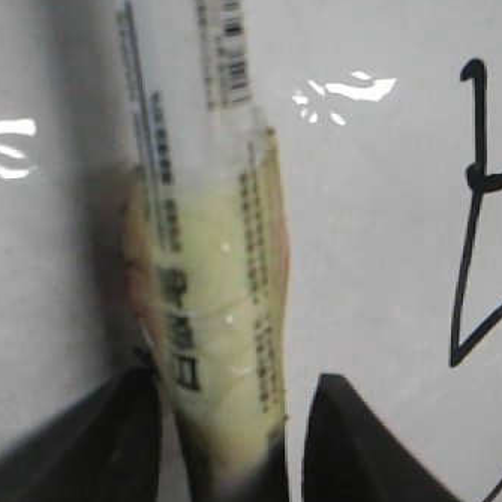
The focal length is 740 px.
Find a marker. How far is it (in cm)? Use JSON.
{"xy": [207, 246], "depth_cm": 9.9}
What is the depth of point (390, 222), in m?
0.153
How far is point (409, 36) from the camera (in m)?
0.144
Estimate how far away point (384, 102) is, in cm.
14.5
